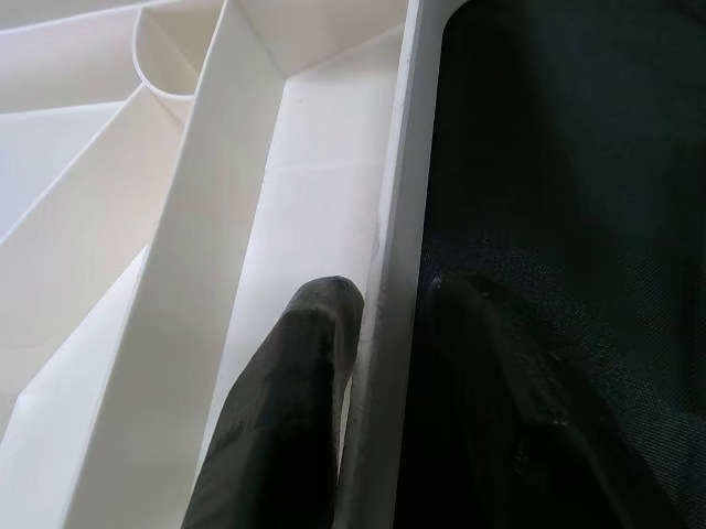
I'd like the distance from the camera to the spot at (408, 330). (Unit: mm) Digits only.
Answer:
100
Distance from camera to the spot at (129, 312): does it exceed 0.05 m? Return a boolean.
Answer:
true
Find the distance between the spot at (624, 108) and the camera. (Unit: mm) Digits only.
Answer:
107
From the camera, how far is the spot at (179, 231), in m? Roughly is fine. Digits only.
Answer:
0.11
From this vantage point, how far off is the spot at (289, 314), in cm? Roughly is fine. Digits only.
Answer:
9
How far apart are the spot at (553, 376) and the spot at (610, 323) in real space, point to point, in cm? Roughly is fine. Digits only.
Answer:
2
